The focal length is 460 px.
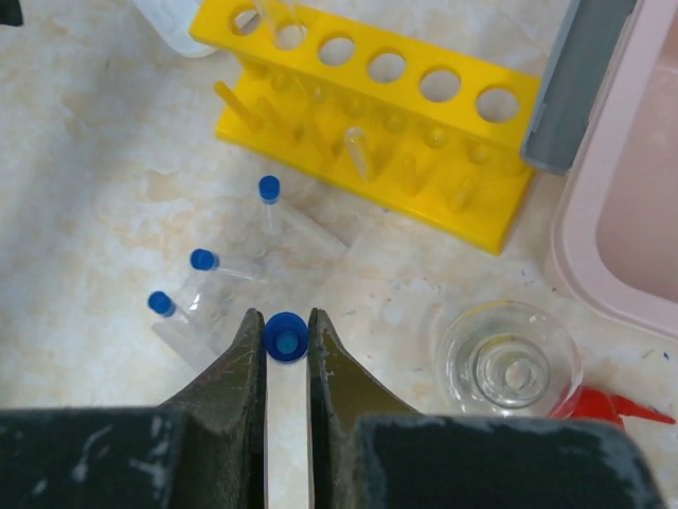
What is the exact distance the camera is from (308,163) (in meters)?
0.34

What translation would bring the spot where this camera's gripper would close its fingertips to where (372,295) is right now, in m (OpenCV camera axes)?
(0.038, 0.008, 0.184)

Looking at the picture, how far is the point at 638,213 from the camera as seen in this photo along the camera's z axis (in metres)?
0.31

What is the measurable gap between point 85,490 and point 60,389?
41.4 centimetres

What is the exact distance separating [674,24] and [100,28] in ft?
1.46

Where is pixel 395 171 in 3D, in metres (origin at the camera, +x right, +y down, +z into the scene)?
(0.039, -0.059, 0.327)

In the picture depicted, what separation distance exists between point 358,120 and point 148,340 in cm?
23.8

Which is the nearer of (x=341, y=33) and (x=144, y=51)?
(x=341, y=33)

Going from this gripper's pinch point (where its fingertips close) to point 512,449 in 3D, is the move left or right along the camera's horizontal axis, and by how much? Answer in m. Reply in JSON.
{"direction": "right", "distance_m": 0.028}

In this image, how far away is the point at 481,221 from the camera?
0.31m

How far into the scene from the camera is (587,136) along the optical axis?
185 millimetres

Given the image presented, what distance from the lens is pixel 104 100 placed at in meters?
0.40

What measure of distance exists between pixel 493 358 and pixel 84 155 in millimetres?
372

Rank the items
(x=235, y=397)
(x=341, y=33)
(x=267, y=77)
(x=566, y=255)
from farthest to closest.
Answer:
(x=267, y=77) > (x=341, y=33) > (x=566, y=255) > (x=235, y=397)

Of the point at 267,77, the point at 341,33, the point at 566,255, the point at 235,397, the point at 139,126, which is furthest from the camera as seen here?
the point at 139,126

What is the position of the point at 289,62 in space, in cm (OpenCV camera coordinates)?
(-2.9, -11.3, 26.9)

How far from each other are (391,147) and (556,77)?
0.14 m

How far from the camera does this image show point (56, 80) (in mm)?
411

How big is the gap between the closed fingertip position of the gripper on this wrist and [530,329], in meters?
0.17

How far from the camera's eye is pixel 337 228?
0.34 metres

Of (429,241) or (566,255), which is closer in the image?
(566,255)

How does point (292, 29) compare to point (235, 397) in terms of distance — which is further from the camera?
point (292, 29)

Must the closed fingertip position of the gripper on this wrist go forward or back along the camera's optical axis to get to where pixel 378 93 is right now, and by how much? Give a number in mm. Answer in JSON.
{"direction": "forward", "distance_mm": 108}

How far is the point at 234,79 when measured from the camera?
0.38m

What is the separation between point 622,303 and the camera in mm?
170

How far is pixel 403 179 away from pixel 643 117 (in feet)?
0.53

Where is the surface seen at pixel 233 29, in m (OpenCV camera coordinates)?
(-0.066, -0.141, 0.282)
